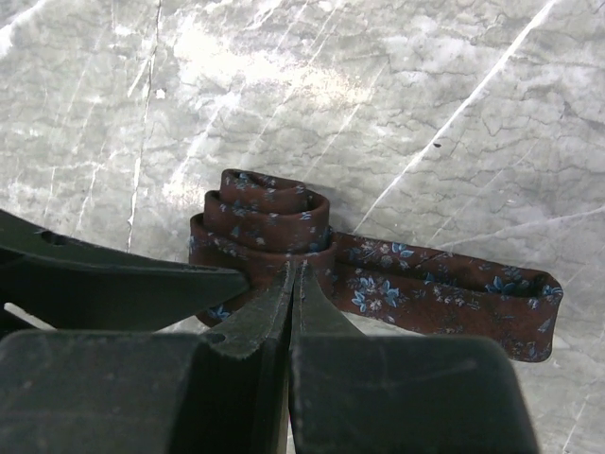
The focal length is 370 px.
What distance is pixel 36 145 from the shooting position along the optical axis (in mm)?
252

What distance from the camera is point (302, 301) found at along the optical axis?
10.1cm

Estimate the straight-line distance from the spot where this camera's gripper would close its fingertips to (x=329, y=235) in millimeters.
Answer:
42

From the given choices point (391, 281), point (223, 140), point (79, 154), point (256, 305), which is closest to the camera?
point (256, 305)

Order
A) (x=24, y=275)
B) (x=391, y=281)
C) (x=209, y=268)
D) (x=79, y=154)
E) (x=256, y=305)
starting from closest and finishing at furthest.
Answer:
(x=256, y=305) → (x=24, y=275) → (x=209, y=268) → (x=391, y=281) → (x=79, y=154)

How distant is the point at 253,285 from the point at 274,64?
0.116 metres

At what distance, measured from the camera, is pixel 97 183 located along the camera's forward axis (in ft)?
0.803

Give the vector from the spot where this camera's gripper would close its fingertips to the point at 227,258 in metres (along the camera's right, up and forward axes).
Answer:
(-0.034, 0.002, 0.026)

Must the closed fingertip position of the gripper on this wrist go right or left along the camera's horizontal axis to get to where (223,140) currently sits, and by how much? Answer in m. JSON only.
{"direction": "left", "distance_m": 0.044}

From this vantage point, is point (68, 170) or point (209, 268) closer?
point (209, 268)

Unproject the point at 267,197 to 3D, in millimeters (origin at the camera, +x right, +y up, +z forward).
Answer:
(-19, 13, 169)

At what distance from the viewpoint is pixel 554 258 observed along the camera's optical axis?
181 millimetres

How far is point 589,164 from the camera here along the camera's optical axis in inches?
6.66

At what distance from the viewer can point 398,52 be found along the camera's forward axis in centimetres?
18.1

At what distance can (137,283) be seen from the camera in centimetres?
15.1

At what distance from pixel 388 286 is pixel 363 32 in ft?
0.417

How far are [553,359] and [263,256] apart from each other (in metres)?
0.160

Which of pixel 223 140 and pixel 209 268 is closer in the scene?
pixel 209 268

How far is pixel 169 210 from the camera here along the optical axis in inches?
9.23

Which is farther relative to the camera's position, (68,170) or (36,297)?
(68,170)

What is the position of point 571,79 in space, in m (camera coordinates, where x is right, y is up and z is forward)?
(0.117, 0.065, 0.164)

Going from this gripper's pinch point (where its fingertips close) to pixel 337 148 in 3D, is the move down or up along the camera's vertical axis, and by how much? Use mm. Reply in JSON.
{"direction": "up", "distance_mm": 59}

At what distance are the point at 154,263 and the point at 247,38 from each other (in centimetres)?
12.8

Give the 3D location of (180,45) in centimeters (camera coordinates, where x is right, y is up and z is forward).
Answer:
(-7.4, 10.2, 21.0)

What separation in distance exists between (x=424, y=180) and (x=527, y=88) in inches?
2.40

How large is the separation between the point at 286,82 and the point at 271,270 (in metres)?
0.101

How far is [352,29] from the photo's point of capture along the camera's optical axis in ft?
0.604
